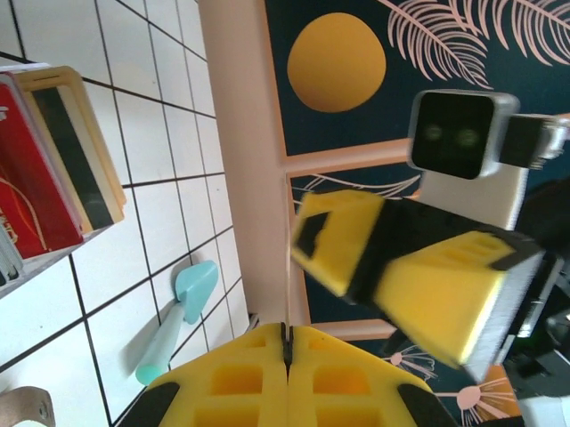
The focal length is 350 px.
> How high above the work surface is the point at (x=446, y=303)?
Around 24.7 cm.
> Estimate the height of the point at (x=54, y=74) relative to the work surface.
Around 7.1 cm.
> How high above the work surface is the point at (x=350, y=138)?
Around 23.6 cm.
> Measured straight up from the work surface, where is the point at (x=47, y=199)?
Around 6.2 cm.
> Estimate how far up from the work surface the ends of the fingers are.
Around 20.0 cm.
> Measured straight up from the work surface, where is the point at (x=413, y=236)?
Around 25.2 cm.
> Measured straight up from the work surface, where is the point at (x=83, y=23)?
Around 0.0 cm.
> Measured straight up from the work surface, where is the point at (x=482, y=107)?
Around 28.7 cm.
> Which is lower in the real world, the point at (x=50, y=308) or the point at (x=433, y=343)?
The point at (x=50, y=308).
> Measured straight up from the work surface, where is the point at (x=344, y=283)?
Around 21.2 cm.
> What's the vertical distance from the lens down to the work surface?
Around 22.0 cm.
